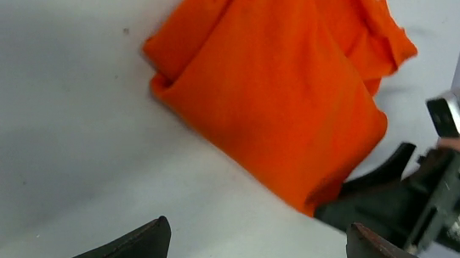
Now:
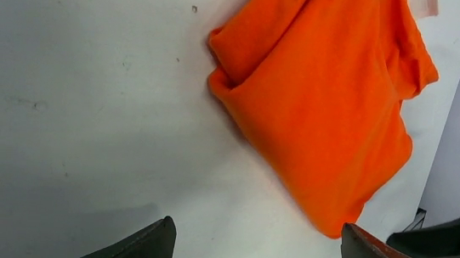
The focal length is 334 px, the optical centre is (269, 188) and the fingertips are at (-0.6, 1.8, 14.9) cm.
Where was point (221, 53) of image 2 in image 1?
[155, 58]
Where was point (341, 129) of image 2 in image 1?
[291, 114]
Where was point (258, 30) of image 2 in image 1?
[184, 34]
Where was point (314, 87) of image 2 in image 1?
[251, 79]
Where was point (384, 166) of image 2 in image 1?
[356, 145]
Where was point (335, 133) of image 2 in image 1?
[285, 119]
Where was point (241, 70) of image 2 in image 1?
[174, 71]
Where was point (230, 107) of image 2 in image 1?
[170, 105]
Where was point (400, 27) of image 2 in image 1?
[361, 8]
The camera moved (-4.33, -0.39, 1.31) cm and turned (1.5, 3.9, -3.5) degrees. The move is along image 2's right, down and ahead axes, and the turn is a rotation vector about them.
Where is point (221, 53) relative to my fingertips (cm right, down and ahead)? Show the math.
Same point in image 1: (155, 58)
Lens distortion: small
With the camera's turn undone = (155, 58) rotated by (-1.5, -3.9, 3.5) degrees = (138, 57)
Disparity in x = 138 - 221 = -83 px
Pixels from centre = 138 - 269 = -131 px
Depth = (focal length · move right - pixels from centre · move ahead) / disparity = (334 · (-4.33) - (-131) · 1.31) / (-83) = (-1446.22 - (-171.61)) / (-83) = -1274.61 / (-83) = 15.4 cm
Right of the camera = (x - centre x) · depth / focal length = (221 - 269) · 15.4 / 334 = -2.2 cm
Down from the camera = (y - centre y) · depth / focal length = (53 - 188) · 15.4 / 334 = -6.2 cm
Offset = (right, down, depth) - fingertips = (-2.2, -6.2, 15.4) - (-0.6, 1.8, 14.9) = (-1.6, -8.0, 0.5) cm
Between the fingers? no
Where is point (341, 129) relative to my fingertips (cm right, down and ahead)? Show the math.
Same point in image 1: (291, 114)
Lens distortion: small
With the camera's turn undone = (291, 114) rotated by (-1.5, -3.9, 3.5) degrees = (272, 124)
Disparity in x = 272 - 341 = -69 px
Pixels from centre = 272 - 269 = 3 px
Depth = (focal length · move right - pixels from centre · move ahead) / disparity = (334 · (-4.33) - 3 · 1.31) / (-69) = (-1446.22 - 3.93) / (-69) = -1450.15 / (-69) = 21.0 cm
Right of the camera = (x - centre x) · depth / focal length = (341 - 269) · 21.0 / 334 = 4.5 cm
Down from the camera = (y - centre y) · depth / focal length = (129 - 188) · 21.0 / 334 = -3.7 cm
Offset = (right, down, depth) - fingertips = (4.5, -3.7, 21.0) - (-0.6, 1.8, 14.9) = (5.1, -5.5, 6.1) cm
Between the fingers? no
